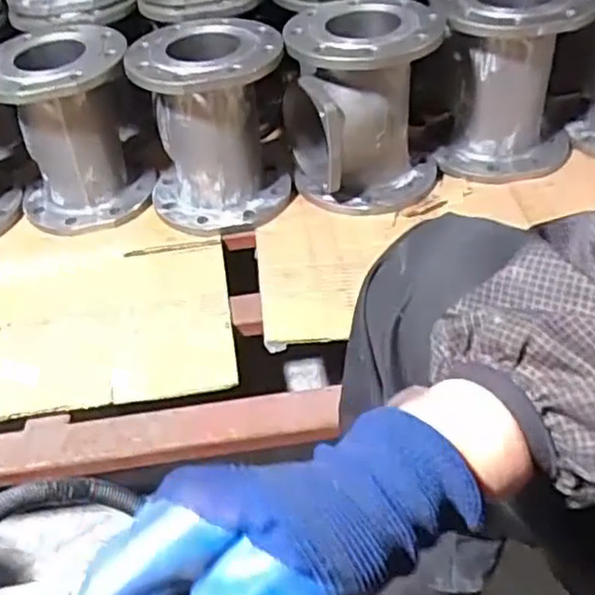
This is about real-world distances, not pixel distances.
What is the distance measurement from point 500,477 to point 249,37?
0.757 meters

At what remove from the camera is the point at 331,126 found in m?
0.884

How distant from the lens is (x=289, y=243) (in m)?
0.935

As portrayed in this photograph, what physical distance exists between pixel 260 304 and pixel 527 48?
487 mm

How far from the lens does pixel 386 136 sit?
937 millimetres

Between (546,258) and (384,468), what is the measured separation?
0.122m

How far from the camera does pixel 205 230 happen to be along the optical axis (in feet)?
3.166

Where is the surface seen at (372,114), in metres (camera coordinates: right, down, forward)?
(0.103, -0.249, 0.901)

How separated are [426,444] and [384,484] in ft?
0.085

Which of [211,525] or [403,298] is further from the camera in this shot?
[403,298]

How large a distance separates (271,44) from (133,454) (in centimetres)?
54.3

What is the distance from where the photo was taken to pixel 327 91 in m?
0.915

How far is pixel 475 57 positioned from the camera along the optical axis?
926 mm

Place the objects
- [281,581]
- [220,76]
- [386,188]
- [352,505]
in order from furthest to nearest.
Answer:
1. [386,188]
2. [220,76]
3. [352,505]
4. [281,581]

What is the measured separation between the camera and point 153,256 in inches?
37.31

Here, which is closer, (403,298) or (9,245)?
(403,298)

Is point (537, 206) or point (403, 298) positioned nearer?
point (403, 298)

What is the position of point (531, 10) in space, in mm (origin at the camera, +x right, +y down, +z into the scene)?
(304, -374, 863)

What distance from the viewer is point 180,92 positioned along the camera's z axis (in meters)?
0.806

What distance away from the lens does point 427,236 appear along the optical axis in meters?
0.397

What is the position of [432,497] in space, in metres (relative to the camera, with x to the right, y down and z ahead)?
(0.049, 0.073, 0.261)

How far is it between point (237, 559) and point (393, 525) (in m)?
0.059

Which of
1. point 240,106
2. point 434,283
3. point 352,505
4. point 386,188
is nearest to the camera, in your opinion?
point 352,505
